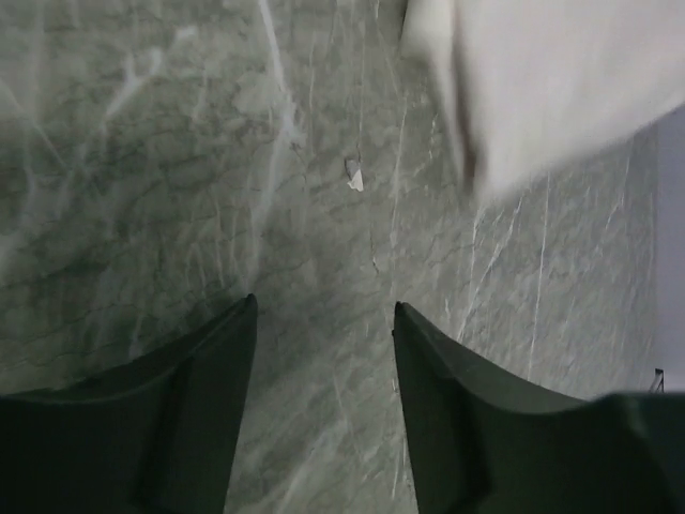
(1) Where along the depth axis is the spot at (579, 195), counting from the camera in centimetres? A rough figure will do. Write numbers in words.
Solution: thirty-eight centimetres
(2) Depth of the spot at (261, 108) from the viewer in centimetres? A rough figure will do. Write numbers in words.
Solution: fifteen centimetres
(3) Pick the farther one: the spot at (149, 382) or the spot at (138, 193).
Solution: the spot at (138, 193)
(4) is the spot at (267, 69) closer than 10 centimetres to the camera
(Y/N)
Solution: N
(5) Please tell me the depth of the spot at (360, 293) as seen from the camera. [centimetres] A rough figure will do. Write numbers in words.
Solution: nineteen centimetres
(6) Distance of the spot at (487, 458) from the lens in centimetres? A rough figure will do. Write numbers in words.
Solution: six centimetres
